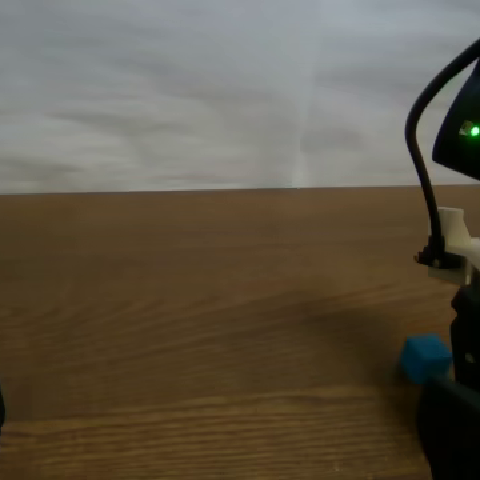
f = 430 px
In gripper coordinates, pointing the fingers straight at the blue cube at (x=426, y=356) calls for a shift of 15.8 cm right and 15.4 cm down.
